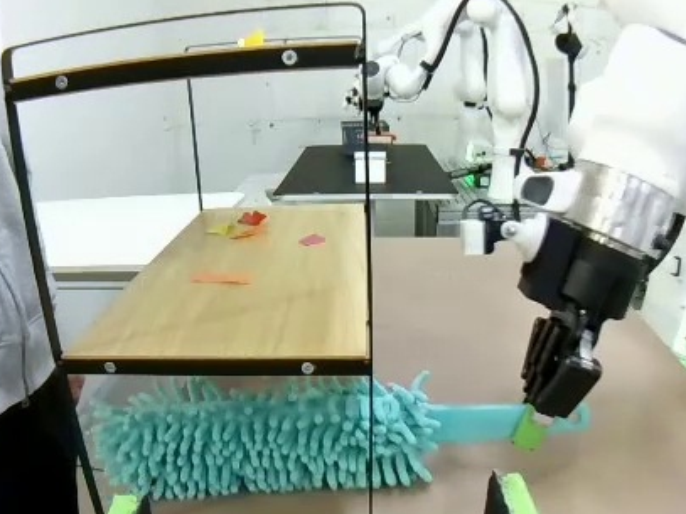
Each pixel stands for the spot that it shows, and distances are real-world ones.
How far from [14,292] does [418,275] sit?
23.38 inches

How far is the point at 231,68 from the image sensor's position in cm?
30.5

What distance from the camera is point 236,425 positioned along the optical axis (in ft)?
1.512

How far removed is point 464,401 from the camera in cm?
59.5

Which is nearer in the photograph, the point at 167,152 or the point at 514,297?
the point at 514,297

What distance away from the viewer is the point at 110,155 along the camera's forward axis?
2.549 meters

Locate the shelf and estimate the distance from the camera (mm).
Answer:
(238, 299), 447 mm

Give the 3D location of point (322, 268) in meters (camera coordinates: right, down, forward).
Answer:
(-0.017, 0.010, 0.510)

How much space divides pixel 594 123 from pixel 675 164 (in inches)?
2.60

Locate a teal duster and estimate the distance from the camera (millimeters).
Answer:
(255, 433), 458 millimeters

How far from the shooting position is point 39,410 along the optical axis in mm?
647

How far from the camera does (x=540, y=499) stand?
1.471 ft

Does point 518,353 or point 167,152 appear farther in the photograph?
point 167,152

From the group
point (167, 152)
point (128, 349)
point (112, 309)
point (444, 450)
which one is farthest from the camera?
point (167, 152)

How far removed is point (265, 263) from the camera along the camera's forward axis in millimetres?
527

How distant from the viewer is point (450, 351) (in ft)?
2.300

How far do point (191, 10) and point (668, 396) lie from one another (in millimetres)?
3373

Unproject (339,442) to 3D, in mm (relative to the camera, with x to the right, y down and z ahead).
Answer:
(-1, 141, 451)

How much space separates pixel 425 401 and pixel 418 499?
79mm
